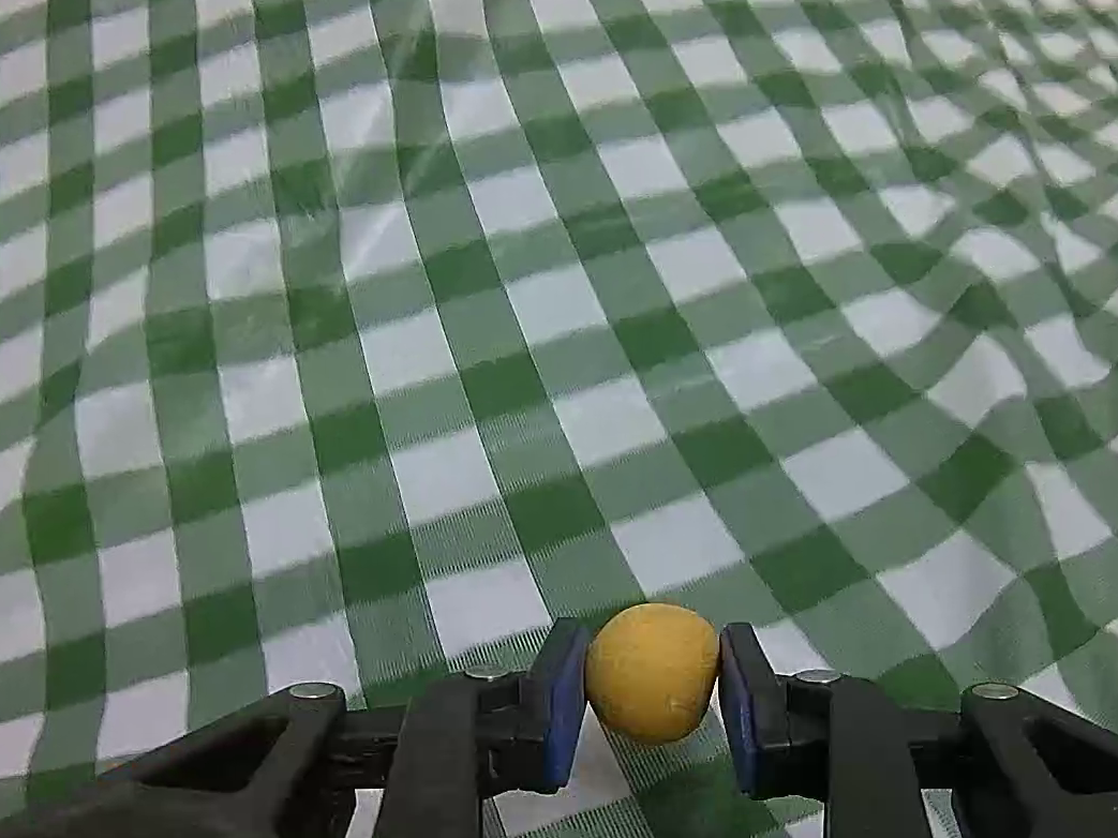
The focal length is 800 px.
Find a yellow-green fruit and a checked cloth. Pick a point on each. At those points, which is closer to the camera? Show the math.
Yellow-green fruit: at (654, 655), depth ≈ 13.0 cm
Checked cloth: at (386, 206), depth ≈ 31.7 cm
Depths: 13.0 < 31.7
Closer to the camera: yellow-green fruit
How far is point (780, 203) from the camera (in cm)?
34.2
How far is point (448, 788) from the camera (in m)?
0.07
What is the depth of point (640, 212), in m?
0.33
